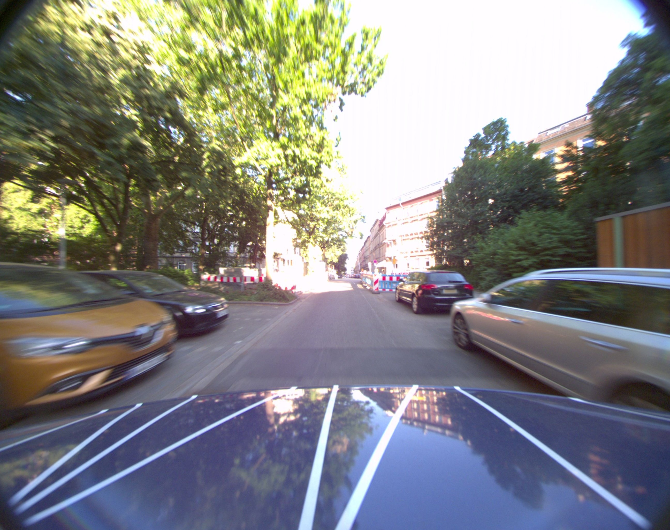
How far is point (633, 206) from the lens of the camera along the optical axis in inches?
382

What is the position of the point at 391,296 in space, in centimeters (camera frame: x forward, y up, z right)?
(1306, -158, 308)

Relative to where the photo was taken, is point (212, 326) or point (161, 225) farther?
point (161, 225)

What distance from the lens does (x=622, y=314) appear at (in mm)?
1930

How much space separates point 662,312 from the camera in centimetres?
173

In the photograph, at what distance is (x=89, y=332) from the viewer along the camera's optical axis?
2.70 meters

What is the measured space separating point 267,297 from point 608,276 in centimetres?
1158

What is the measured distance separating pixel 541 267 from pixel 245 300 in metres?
12.8

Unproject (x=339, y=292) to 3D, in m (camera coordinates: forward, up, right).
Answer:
(15.36, -1.59, 0.20)

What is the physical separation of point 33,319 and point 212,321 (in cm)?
277

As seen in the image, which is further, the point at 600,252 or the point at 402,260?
the point at 402,260

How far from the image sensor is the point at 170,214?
1816 centimetres

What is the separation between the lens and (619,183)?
9593 mm

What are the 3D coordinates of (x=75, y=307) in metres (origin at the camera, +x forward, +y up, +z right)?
(3.08, -0.52, -3.42)

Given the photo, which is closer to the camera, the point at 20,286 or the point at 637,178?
the point at 20,286

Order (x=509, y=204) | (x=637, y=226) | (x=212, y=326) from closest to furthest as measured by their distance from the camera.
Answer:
1. (x=212, y=326)
2. (x=637, y=226)
3. (x=509, y=204)

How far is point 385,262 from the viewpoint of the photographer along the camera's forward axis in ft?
166

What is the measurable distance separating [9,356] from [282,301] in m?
7.91

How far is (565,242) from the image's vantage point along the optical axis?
9.15m

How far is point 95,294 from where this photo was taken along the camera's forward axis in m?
3.68

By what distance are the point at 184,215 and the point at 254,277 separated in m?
11.3

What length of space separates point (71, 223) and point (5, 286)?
103 feet

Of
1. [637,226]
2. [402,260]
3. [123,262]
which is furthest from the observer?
[402,260]
